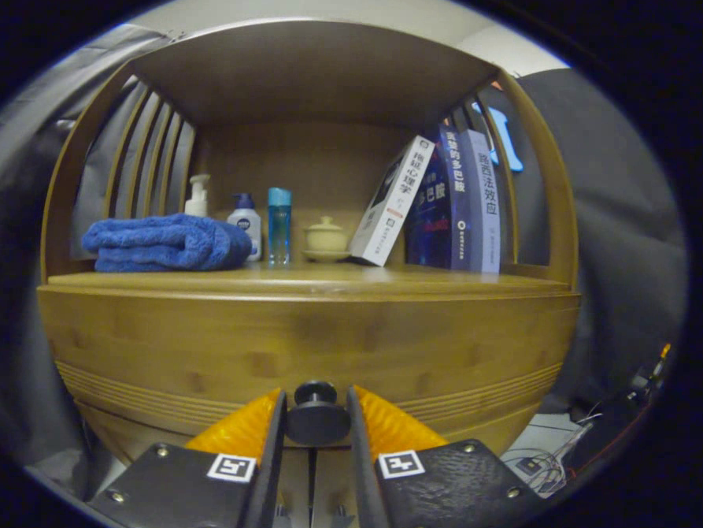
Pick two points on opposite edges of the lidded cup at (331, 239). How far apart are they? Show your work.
Actual span ≈ 7.0 cm
Edges: (305, 239), (348, 239)
Span in the image = 348 - 305 = 43 px
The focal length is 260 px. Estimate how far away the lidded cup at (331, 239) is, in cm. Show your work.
Distance = focal length * actual span / span in the image = 260 * 7.0 / 43 = 42.3 cm
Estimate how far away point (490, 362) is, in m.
0.159
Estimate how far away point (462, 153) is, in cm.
29.2
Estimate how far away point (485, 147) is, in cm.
26.4
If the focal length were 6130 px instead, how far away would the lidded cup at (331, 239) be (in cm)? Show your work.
Distance = focal length * actual span / span in the image = 6130 * 7.0 / 43 = 997.9 cm
